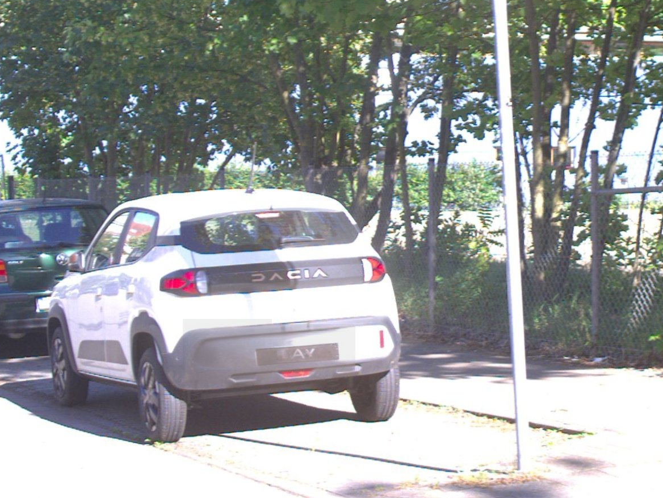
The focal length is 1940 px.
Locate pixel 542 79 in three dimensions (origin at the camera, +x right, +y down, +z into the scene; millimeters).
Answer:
(2117, -1677, 19389)

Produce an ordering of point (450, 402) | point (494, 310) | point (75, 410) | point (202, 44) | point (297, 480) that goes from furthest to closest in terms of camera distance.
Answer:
point (202, 44) → point (494, 310) → point (75, 410) → point (450, 402) → point (297, 480)

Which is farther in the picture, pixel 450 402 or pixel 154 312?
pixel 450 402

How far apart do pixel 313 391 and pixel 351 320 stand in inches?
33.3

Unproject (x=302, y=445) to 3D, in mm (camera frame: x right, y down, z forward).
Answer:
(-166, 1131, 11342)

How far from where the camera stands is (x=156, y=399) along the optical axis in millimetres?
12011

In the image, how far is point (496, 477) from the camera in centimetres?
942

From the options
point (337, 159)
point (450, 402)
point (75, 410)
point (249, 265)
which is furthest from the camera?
point (337, 159)

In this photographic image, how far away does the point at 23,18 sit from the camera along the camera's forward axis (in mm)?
30954

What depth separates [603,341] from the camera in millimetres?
15101

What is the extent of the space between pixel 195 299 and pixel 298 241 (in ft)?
3.98

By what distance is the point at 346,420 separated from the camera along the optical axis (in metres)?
12.5

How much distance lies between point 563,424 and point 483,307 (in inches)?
249

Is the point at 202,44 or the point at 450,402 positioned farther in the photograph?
the point at 202,44

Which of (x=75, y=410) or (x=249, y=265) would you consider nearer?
(x=249, y=265)

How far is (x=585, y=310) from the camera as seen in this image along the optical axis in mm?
17537

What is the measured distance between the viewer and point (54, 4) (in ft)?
91.4

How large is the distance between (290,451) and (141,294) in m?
1.66

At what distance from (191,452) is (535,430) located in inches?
79.6

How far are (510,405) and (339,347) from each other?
1339mm

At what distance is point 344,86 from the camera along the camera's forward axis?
864 inches

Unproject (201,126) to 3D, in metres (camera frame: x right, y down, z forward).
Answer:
(-1.79, -1.68, 26.80)

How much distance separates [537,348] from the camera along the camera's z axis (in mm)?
15766
